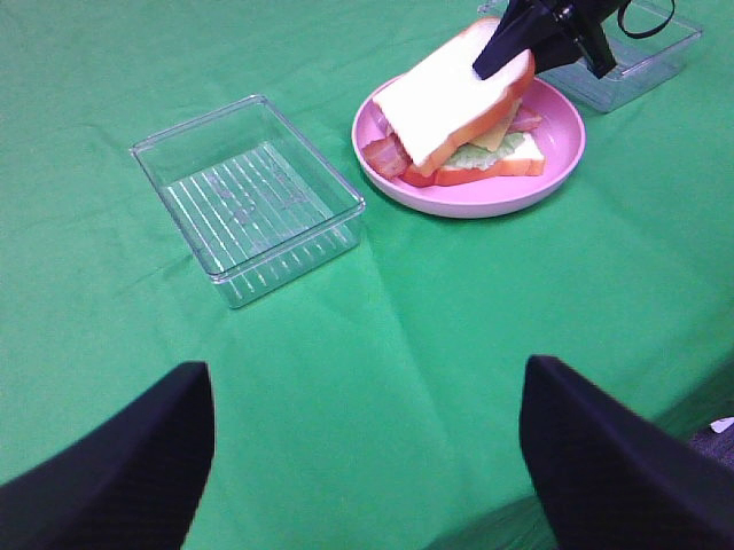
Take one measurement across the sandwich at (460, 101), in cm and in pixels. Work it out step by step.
True size: about 12.7 cm
Opposite edges: (379, 110), (522, 95)
Size in the image = sqrt((522 - 379)^2 + (110 - 95)^2) = 144 px
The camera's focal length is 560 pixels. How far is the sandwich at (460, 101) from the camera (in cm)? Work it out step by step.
Depth = focal length * true size / size in the image = 560 * 12.7 / 144 = 49.4 cm
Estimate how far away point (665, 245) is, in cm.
45.9
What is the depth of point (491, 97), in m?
0.461
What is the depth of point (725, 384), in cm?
43.7
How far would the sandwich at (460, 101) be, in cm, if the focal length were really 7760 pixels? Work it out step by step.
Depth = focal length * true size / size in the image = 7760 * 12.7 / 144 = 684.4 cm
